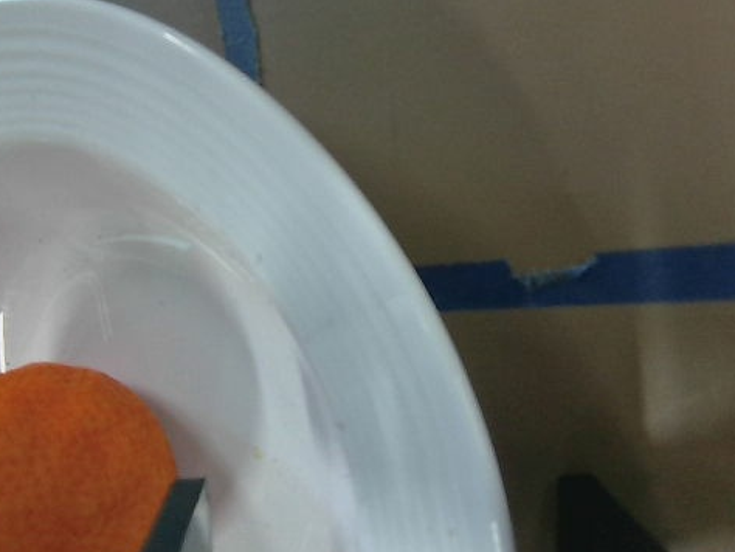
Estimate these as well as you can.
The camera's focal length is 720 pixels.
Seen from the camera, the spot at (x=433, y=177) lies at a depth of 0.15 metres.
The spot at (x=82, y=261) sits 0.19 metres from the camera.
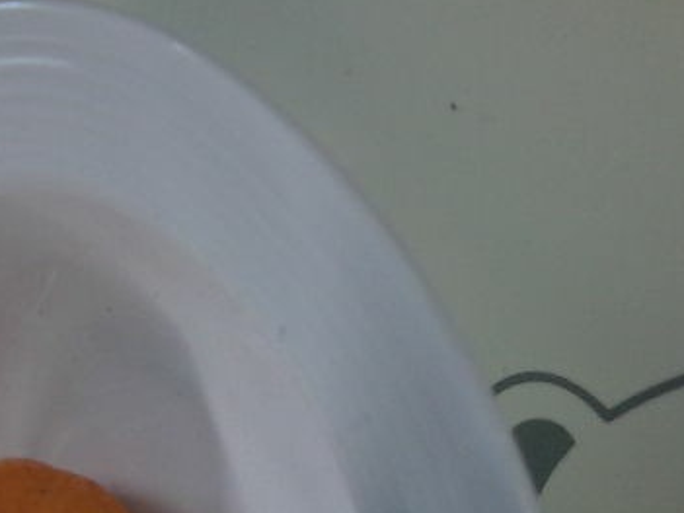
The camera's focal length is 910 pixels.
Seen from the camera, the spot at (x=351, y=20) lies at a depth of 0.21 metres.
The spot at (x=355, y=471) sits 0.12 metres from the camera.
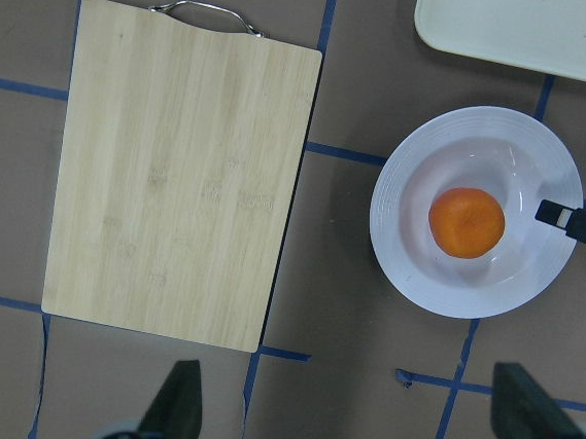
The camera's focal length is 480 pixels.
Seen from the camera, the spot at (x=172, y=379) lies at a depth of 0.13 metres.
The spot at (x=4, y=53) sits 0.48 metres from the camera.
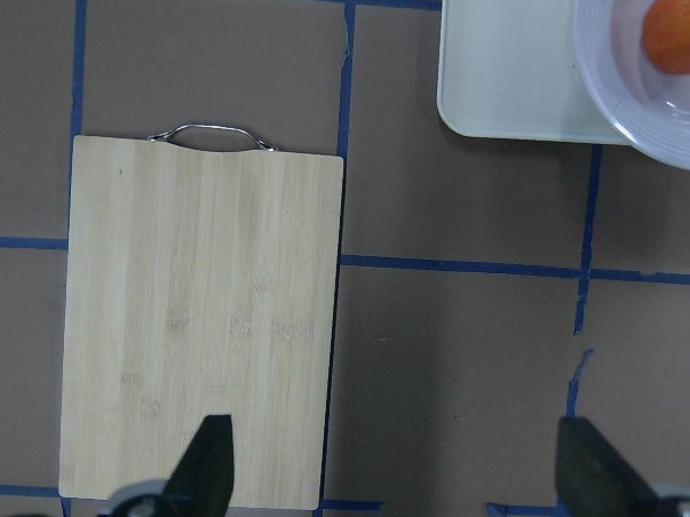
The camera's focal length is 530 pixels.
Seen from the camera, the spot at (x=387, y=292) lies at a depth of 0.50 metres.
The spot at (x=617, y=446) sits 0.52 metres from the camera.
